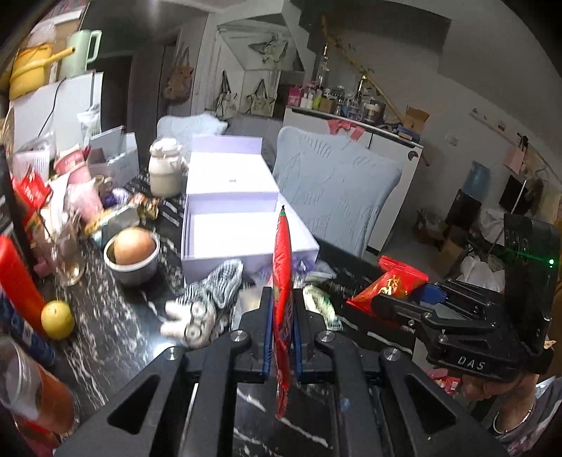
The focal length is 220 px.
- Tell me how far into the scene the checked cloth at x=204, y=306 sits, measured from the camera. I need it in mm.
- 227 mm.
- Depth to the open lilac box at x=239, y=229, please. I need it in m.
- 0.461 m.
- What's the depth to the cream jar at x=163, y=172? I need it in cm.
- 47.6 cm.
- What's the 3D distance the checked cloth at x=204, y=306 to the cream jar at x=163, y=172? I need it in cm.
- 40.8 cm.
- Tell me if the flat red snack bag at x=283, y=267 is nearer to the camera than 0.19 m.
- Yes.
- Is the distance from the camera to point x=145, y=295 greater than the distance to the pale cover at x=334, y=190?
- No.
